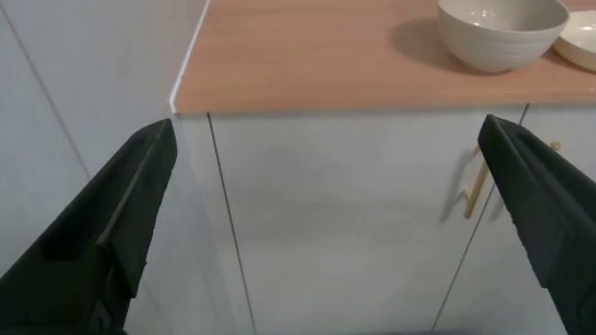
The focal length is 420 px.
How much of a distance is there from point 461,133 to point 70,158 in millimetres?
406

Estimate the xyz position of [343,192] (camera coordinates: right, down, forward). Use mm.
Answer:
(61, 33, 551)

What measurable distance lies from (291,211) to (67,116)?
376 mm

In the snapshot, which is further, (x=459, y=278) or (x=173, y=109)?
(x=459, y=278)

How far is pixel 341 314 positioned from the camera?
2.853ft

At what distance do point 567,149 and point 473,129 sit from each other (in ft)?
0.455

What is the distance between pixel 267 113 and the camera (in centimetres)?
45.5

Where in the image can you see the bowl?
(501, 25)

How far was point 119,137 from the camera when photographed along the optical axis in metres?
0.299

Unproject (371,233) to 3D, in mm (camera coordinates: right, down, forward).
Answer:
(110, 98, 621)

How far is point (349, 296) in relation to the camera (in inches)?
31.39

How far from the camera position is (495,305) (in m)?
0.850

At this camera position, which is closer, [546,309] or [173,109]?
[173,109]

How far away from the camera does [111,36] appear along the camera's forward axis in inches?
11.12

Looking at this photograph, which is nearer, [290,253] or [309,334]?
[290,253]

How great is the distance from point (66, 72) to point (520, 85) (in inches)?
17.20

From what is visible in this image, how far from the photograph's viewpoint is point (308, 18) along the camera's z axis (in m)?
0.580

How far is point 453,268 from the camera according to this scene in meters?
0.711
